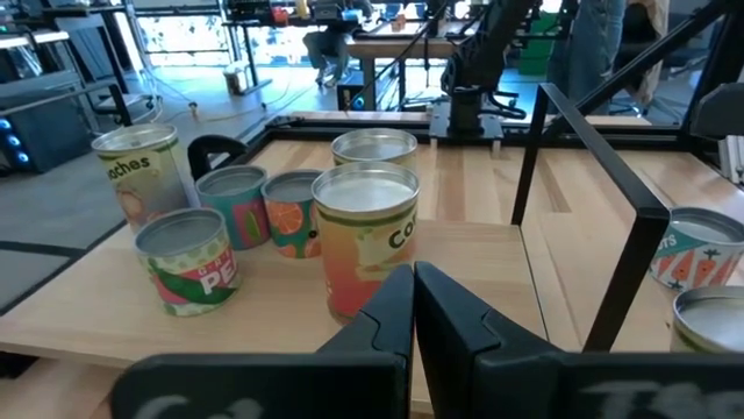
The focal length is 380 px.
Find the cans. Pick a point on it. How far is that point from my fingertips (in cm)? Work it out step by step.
Where the fingertips would meet: at (410, 279), depth: about 11.0 cm
Cans: at (363, 238), depth: about 21.8 cm
Ahead = object depth - fingertip depth = 21.8 - 11.0 = 10.8 cm
Right of the fingertips: about -1.7 cm
Down from the fingertips: about -0.5 cm
Straight-line distance = sqrt(ahead^2 + right^2 + down^2) = sqrt(10.8^2 + (-1.7)^2 + (-0.5)^2) = 10.9 cm
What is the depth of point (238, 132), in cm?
304.2
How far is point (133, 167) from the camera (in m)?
0.32
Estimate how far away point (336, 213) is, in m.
0.21
